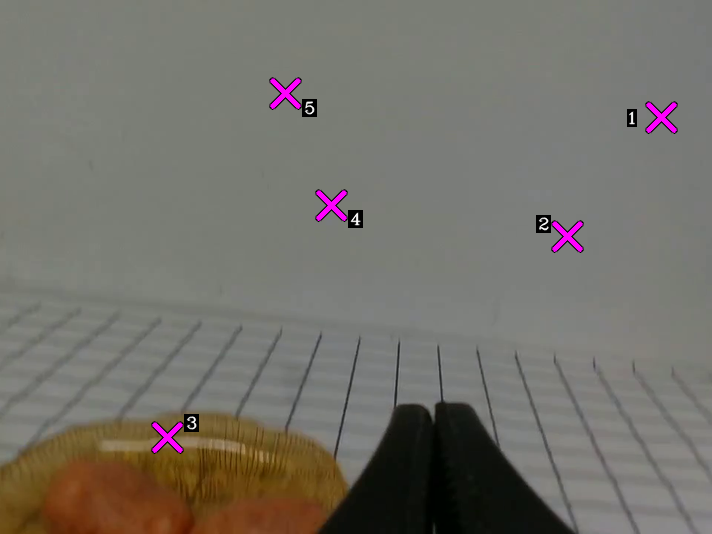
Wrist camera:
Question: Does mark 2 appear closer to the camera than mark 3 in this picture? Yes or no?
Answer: No

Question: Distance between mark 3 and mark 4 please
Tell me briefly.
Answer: About 31.5 centimetres, straight-line.

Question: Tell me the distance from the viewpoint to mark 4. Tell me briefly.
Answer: About 73.1 centimetres.

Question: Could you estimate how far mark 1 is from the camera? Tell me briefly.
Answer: Maybe 64.3 centimetres.

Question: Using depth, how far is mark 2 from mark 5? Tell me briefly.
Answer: Estimated: 32.8 centimetres.

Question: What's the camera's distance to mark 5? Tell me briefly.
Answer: Depth: 70.2 centimetres.

